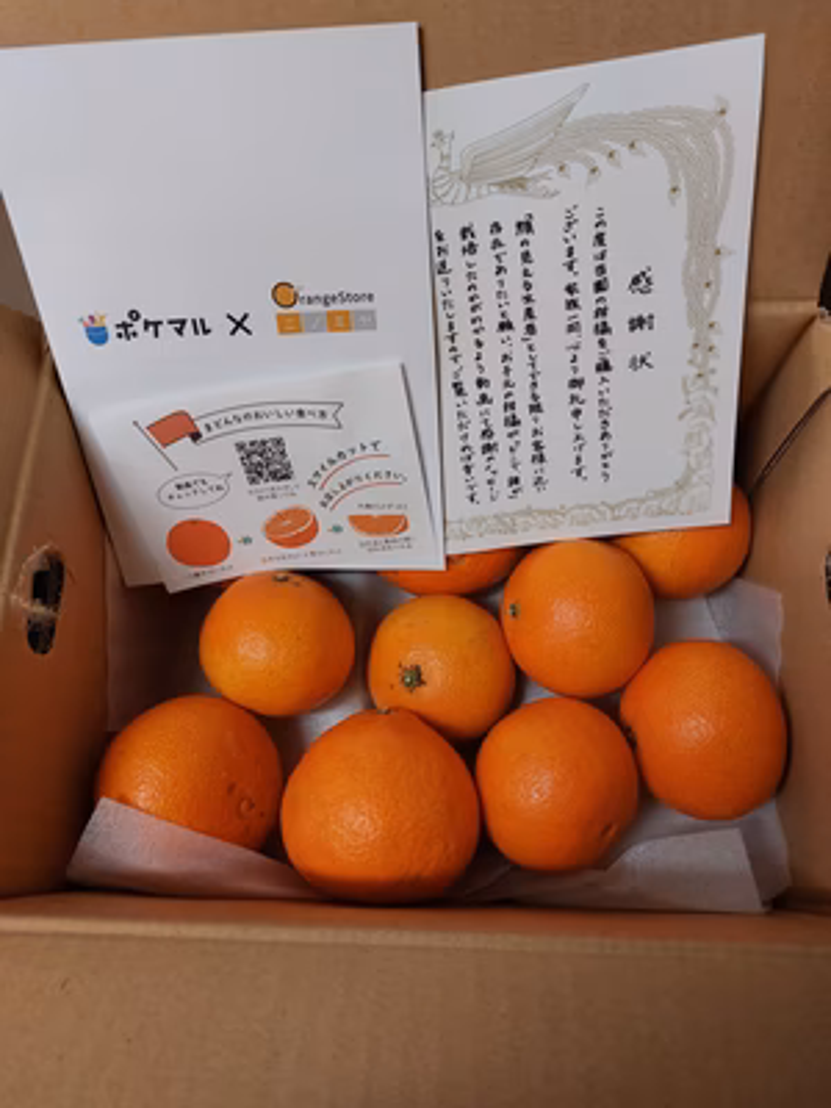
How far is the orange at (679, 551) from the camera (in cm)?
42.5
